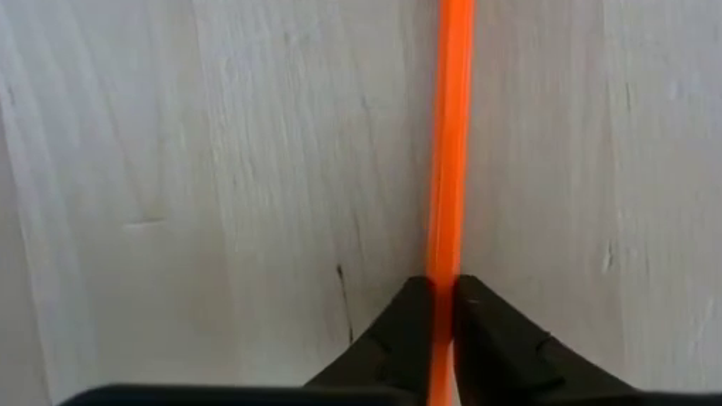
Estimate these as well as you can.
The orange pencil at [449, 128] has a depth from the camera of 9 cm.
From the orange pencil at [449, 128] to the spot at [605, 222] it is 4 cm.
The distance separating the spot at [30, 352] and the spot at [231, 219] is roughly 5 cm.
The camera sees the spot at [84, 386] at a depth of 10 cm.
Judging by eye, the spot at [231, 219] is 9 cm from the camera.
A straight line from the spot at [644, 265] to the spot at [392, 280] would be 5 cm long.
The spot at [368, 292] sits 9 cm from the camera.
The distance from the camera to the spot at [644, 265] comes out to 9 cm.
